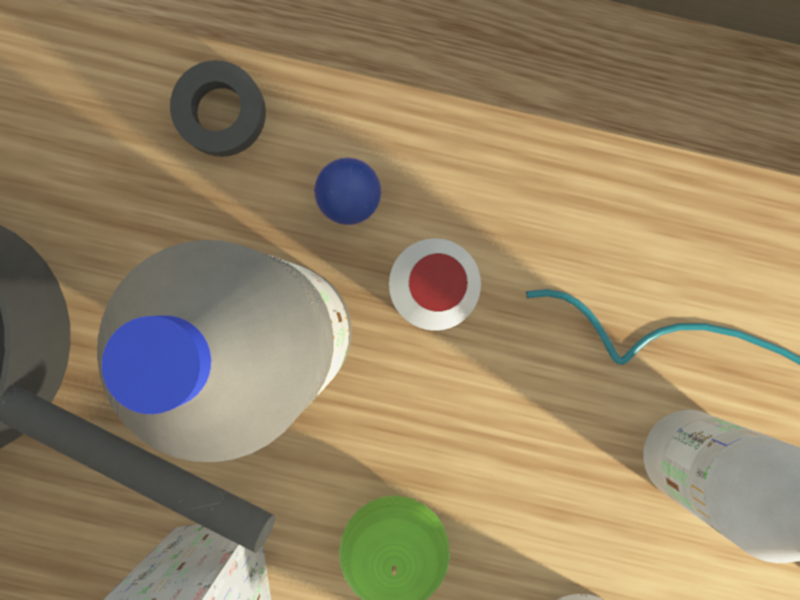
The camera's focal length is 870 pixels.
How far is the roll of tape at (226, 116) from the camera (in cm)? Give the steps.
Physical size ≈ 6.2 cm
Endpoints: (183, 73), (252, 143)
Apparent size = √((252 - 183)² + (143 - 73)²) = 98 px
Depth = focal length × physical size / apparent size = 870 × 6.2 / 98 = 55.0 cm
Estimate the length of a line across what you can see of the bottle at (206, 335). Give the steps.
Physical size ≈ 8.5 cm
Endpoints: (133, 269), (297, 416)
Apparent size = √((297 - 133)² + (416 - 269)²) = 220 px
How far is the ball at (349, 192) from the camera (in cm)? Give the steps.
Physical size ≈ 4.2 cm
Endpoints: (324, 167), (371, 214)
Apparent size = √((371 - 324)² + (214 - 167)²) = 66 px
Depth = focal length × physical size / apparent size = 870 × 4.2 / 66 = 55.4 cm
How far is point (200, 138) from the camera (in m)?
0.558
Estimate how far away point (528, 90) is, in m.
1.221
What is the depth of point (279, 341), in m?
0.321
